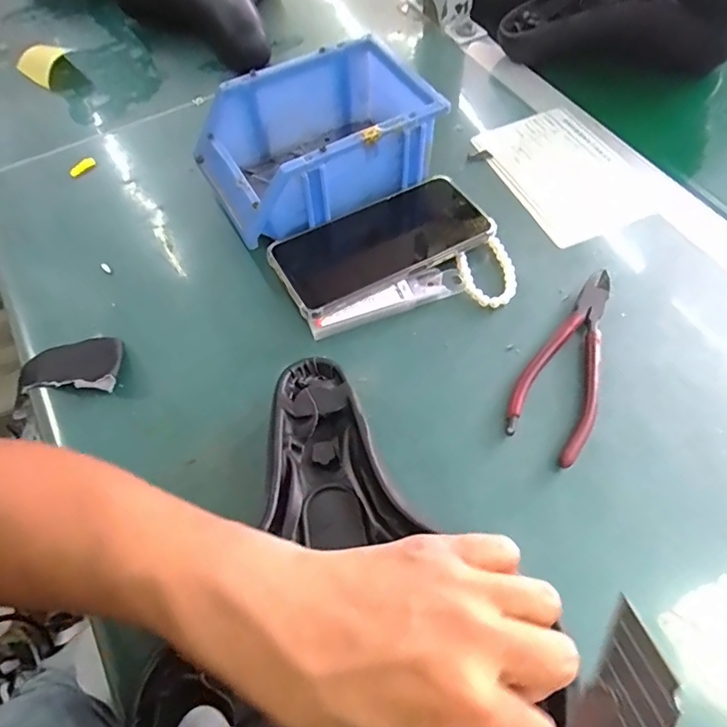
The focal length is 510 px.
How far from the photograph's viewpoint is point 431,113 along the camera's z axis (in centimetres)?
38.6

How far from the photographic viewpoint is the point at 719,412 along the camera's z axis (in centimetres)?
33.7

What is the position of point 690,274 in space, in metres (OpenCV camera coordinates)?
(0.254, -0.069, 0.397)

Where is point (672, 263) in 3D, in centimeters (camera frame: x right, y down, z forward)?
(24.3, -7.8, 40.2)

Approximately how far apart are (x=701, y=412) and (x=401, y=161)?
0.928 ft

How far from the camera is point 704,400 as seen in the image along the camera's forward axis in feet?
1.119

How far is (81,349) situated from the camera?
0.369 meters

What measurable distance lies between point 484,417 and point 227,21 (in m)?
0.471

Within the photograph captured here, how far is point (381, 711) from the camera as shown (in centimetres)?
16.1

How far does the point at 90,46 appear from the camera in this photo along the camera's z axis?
23.89 inches

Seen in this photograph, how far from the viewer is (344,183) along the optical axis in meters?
0.396

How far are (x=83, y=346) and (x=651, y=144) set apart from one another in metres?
0.646

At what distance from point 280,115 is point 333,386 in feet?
0.895

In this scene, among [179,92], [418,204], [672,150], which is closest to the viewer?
[418,204]

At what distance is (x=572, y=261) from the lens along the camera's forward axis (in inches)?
15.97

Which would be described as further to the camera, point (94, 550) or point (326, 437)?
point (326, 437)

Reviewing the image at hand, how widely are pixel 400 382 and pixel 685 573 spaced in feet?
0.659

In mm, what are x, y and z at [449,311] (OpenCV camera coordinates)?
(65, -39, 384)

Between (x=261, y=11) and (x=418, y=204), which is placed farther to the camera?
(x=261, y=11)

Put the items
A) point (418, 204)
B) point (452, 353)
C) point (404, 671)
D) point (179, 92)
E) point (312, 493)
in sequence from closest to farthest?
1. point (404, 671)
2. point (312, 493)
3. point (452, 353)
4. point (418, 204)
5. point (179, 92)

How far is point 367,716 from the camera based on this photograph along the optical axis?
6.33 inches

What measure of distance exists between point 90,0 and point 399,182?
0.554 m
